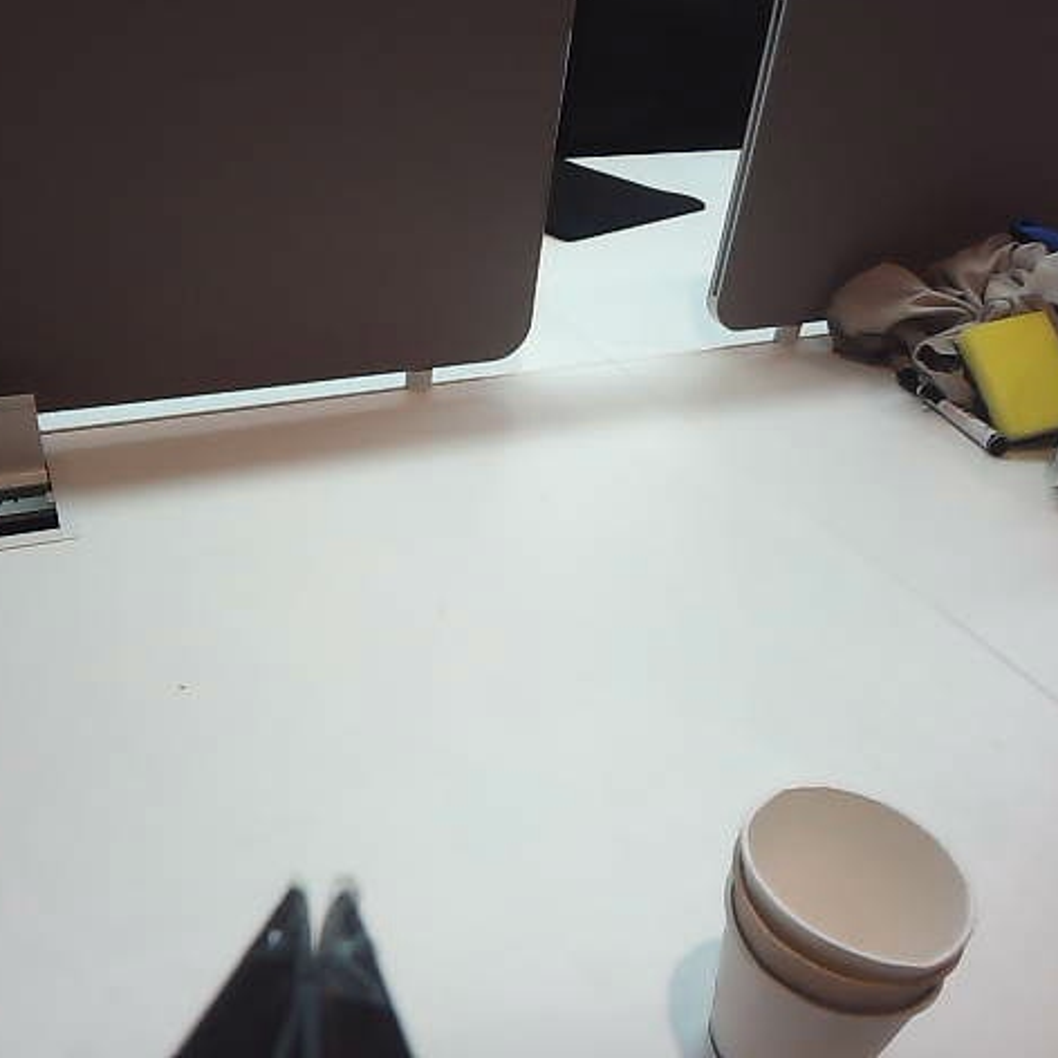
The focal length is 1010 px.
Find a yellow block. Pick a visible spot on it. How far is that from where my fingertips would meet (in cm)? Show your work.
Where the fingertips would meet: at (316, 930), depth ≈ 9.5 cm
Yellow block: at (1016, 362), depth ≈ 85.5 cm
Ahead = object depth − fingertip depth = 85.5 − 9.5 = 76.0 cm
Right of the fingertips ≈ 51.1 cm
Down from the fingertips ≈ -17.2 cm
Total distance = √(ahead² + right² + down²) = √(76.0² + 51.1² + (-17.2)²) = 93.2 cm
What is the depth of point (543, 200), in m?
0.84
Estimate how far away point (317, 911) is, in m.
0.44
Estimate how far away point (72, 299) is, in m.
0.73
